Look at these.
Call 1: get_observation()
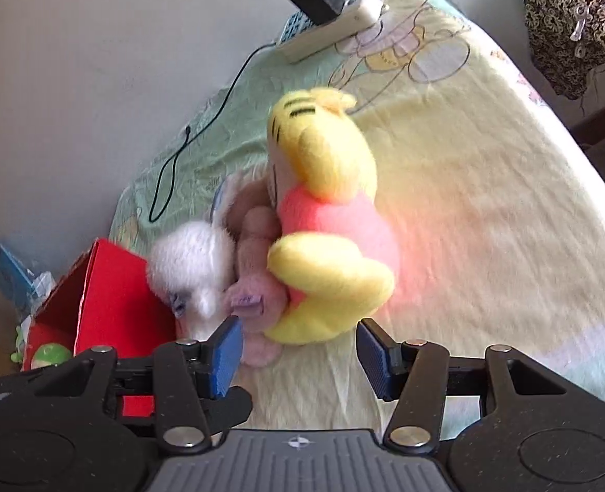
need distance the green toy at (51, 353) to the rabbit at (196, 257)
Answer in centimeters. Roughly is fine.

35

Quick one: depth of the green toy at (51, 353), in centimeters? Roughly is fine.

44

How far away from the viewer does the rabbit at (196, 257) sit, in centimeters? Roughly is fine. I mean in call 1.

28

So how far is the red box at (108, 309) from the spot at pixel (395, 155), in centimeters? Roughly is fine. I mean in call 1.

30

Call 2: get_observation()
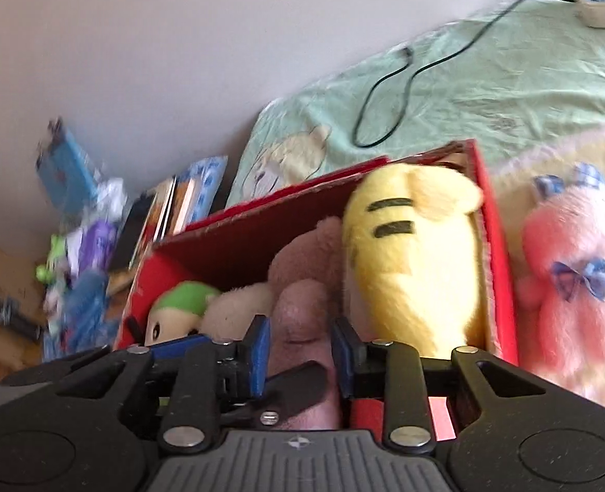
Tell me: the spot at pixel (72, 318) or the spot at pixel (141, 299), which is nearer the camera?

spot at pixel (141, 299)

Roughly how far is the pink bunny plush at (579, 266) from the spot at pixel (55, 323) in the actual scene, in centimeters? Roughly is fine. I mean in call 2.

94

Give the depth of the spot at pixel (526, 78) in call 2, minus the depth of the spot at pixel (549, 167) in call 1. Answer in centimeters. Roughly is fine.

14

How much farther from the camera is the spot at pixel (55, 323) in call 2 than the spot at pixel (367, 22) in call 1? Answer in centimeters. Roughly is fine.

34

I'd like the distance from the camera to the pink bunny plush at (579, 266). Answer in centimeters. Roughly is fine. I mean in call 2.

19

